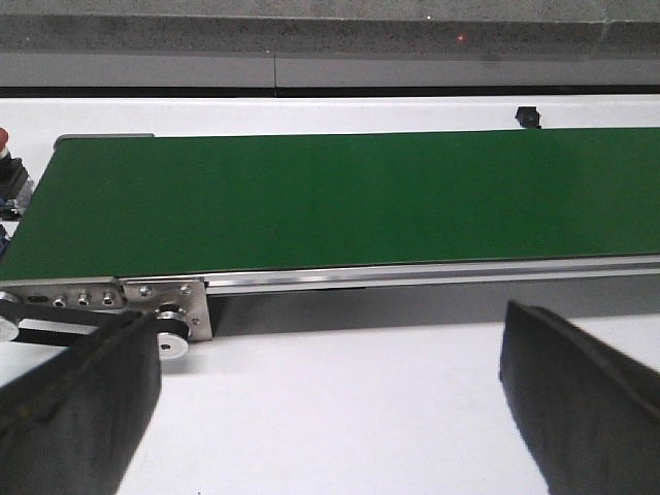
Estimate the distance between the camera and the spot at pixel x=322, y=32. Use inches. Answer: 21.7 in.
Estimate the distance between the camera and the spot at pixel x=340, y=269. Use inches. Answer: 13.0 in.
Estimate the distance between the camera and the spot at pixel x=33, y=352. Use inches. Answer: 14.0 in.
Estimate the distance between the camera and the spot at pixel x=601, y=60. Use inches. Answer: 24.1 in.
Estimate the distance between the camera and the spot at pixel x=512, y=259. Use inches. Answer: 13.5 in.
